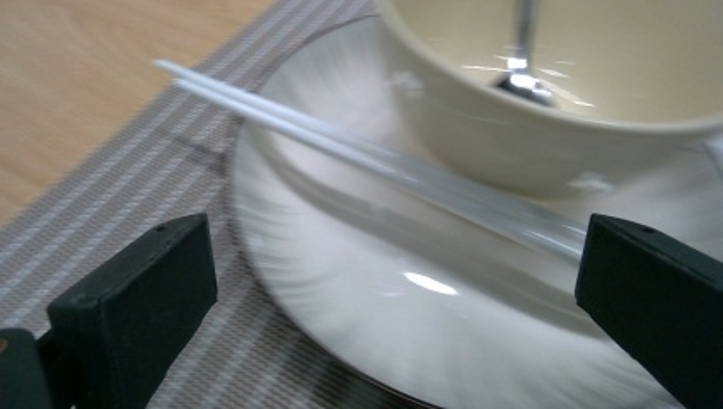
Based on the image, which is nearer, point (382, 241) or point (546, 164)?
point (546, 164)

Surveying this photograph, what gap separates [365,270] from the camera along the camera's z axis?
13.3 centimetres

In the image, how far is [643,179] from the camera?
15.0 cm

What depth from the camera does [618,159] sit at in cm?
9.3

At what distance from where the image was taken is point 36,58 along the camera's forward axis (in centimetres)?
20.4

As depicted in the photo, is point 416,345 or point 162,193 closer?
point 416,345

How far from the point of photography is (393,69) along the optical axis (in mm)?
116

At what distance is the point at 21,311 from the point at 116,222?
0.136ft

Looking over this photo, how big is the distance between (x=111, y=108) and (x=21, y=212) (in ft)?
0.21

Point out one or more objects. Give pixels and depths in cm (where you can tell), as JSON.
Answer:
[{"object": "bowl", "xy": [531, 128], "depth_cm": 9.0}, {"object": "chopsticks", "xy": [341, 144]}, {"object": "plate", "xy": [358, 256], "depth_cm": 13.6}]

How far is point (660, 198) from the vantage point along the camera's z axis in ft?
0.47

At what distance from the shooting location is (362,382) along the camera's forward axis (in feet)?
0.39

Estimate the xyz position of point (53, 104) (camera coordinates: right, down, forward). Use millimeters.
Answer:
(-154, -51, 185)

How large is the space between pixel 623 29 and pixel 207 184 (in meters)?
0.18

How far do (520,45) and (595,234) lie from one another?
0.337 feet

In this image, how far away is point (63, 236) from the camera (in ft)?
0.47

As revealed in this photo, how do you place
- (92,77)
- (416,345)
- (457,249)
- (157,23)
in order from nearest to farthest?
1. (416,345)
2. (457,249)
3. (92,77)
4. (157,23)

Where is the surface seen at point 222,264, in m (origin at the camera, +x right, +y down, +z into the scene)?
(-0.052, 0.023, 0.140)
